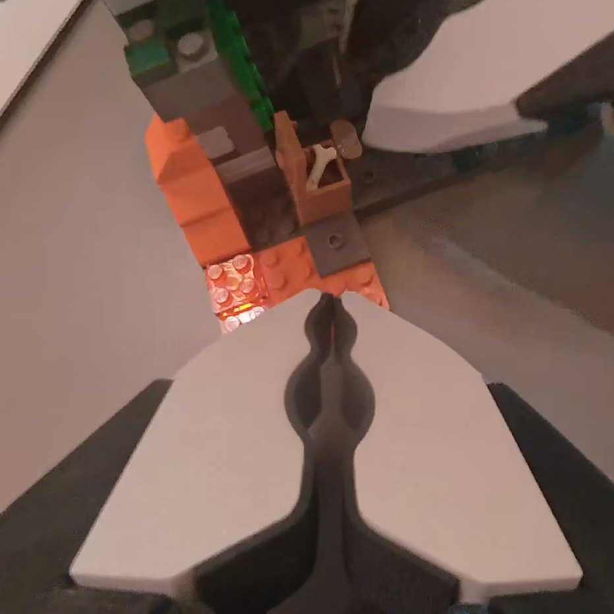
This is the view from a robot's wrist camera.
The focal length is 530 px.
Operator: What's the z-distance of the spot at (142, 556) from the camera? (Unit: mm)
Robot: 65 mm
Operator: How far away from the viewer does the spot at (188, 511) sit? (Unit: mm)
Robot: 71 mm
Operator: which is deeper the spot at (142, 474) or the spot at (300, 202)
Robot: the spot at (300, 202)
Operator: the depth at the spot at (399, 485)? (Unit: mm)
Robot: 74 mm
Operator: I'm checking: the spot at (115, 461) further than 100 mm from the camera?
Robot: no
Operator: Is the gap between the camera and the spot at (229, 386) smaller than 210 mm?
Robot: yes
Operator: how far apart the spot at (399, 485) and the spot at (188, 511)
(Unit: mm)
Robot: 29 mm
